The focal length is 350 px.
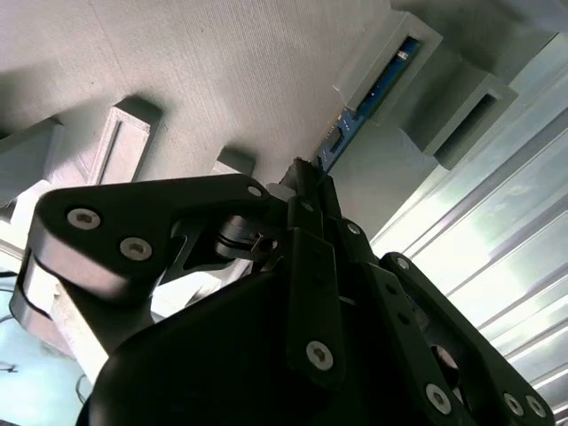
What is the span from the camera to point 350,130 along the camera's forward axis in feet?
0.472

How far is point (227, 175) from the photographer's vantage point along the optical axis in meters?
0.119

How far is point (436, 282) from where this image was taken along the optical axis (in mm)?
207

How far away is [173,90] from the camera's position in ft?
0.489

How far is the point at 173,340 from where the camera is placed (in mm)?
63

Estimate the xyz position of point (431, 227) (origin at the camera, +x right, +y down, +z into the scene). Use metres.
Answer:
(0.080, 0.009, 0.188)

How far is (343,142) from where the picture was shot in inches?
5.78

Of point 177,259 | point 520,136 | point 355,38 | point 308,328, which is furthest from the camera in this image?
point 520,136

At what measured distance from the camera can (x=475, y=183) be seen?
17.3 centimetres

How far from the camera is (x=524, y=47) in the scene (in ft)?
0.445

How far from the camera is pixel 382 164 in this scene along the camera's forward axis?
0.164 meters

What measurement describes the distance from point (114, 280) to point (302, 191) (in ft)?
0.265

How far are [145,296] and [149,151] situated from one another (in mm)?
105

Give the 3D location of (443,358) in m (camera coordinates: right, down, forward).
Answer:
(0.045, 0.042, 0.098)

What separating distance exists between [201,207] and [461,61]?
0.388ft

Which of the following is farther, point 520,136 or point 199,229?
point 520,136

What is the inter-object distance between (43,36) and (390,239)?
0.185m

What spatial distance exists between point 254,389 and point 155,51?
0.133 m

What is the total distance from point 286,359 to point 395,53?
0.105 meters

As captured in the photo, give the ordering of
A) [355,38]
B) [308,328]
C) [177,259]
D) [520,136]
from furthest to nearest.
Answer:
[520,136], [355,38], [177,259], [308,328]

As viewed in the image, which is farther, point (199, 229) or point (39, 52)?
point (39, 52)

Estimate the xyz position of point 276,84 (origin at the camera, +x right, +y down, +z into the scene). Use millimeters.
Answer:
(-3, -52, 147)

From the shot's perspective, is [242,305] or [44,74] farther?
[44,74]
